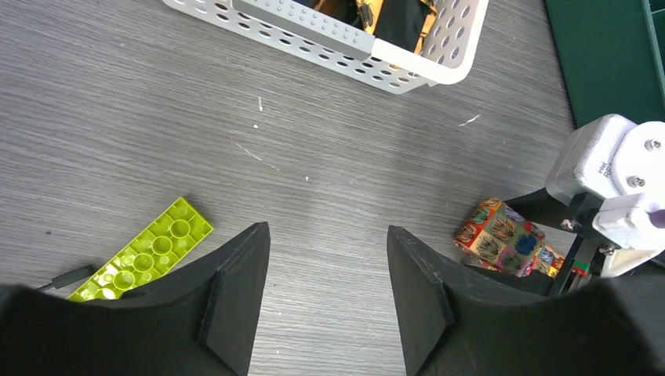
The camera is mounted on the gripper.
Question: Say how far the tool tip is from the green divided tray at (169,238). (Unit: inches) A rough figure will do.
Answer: around 5 in

